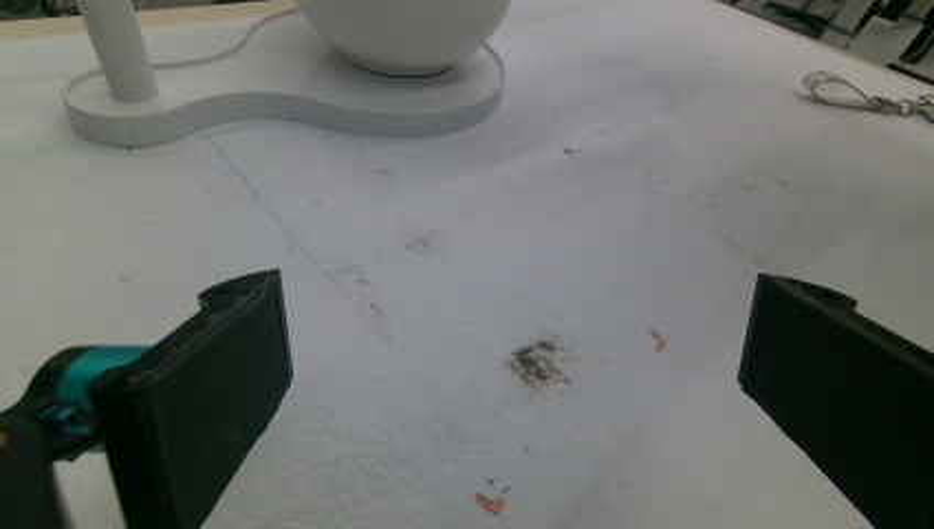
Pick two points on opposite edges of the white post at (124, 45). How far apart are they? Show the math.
Actual span ≈ 2.2 cm
Edges: (97, 55), (145, 39)
Apparent span = √((145 - 97)² + (55 - 39)²) = 51 px
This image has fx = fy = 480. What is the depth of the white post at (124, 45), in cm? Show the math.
Distance = focal length · actual span / apparent span = 480 · 2.2 / 51 = 20.7 cm
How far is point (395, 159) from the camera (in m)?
0.257
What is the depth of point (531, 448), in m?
0.156
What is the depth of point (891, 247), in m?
0.276
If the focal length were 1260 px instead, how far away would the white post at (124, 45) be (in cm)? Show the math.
Distance = focal length · actual span / apparent span = 1260 · 2.2 / 51 = 54.4 cm
